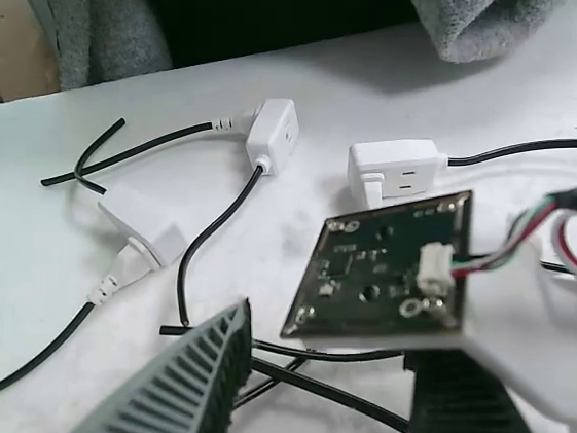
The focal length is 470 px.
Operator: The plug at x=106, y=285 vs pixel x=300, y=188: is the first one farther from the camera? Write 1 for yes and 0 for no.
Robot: 0
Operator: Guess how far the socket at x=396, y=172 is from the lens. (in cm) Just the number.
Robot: 25.2
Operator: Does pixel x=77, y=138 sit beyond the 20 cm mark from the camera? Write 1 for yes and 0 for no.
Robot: 1
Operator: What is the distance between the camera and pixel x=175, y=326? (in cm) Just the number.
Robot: 22.2
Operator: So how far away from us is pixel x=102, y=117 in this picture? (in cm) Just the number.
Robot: 35.1
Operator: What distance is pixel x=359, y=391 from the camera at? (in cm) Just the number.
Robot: 19.6
